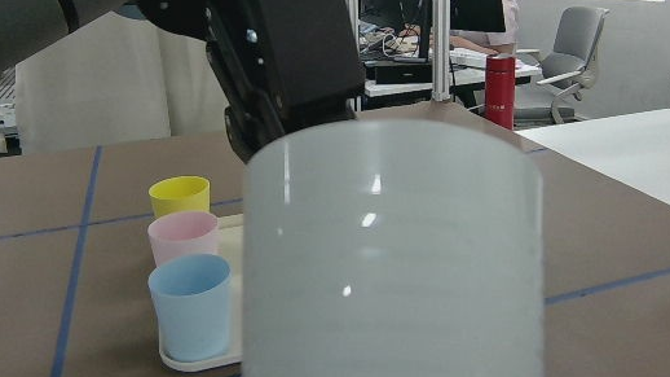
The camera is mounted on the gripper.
the cup at 198,299 how wide
(A) 3.4 centimeters
(B) 6.8 centimeters
(B)
I'm curious how long the cup at 198,299 is.
(A) 9.7 centimeters
(B) 6.0 centimeters
(C) 3.8 centimeters
(A)
Guess how far the cup at 198,299 is from the lens.
(A) 24.7 centimeters
(B) 53.6 centimeters
(B)
